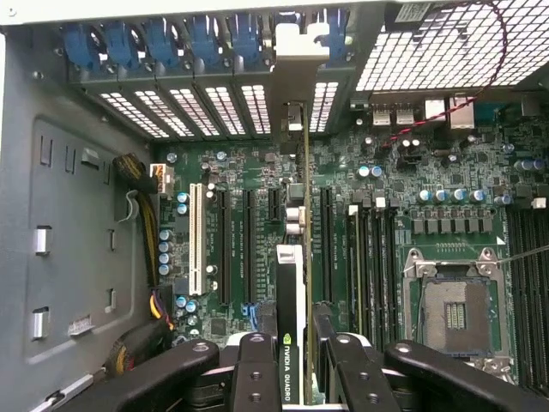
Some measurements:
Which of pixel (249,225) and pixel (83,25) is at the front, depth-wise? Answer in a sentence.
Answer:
Pixel (83,25) is nearer.
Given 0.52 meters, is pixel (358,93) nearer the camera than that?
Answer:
yes
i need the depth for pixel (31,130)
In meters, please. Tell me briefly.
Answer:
Approximately 0.153 meters.
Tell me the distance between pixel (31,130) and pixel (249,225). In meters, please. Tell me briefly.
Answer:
~0.158 meters
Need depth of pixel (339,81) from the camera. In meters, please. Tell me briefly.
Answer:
Close to 0.184 meters.
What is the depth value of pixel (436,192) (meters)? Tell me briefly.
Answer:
0.260 meters or so.
